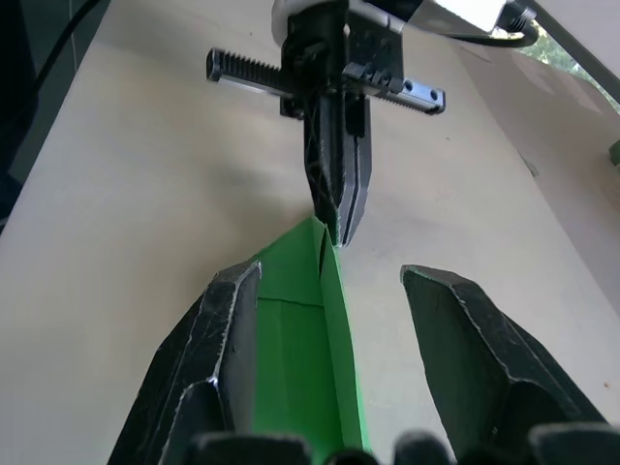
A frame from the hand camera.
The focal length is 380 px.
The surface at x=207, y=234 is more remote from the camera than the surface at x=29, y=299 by 5cm.
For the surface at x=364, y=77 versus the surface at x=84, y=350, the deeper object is the surface at x=364, y=77.
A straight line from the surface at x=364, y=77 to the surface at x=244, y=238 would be 9cm long.
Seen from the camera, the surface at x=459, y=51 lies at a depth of 52cm.
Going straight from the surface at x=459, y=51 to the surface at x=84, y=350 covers 56cm.
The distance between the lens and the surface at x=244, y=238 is 19cm.
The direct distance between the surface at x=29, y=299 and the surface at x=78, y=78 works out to 14cm.
